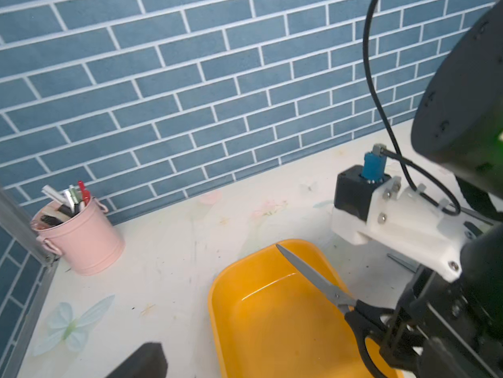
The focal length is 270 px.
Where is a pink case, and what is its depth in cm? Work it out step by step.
Pixel: (86, 239)
Edge pixels: (70, 218), (96, 273)
Size in the image = sqrt((96 - 70)^2 + (273 - 218)^2) = 61 px
Physical size ≈ 10.9 cm
Depth = focal length * physical size / size in the image = 270 * 10.9 / 61 = 48.2 cm
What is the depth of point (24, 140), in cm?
50.5
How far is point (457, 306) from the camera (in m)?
0.141
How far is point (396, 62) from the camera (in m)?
0.700
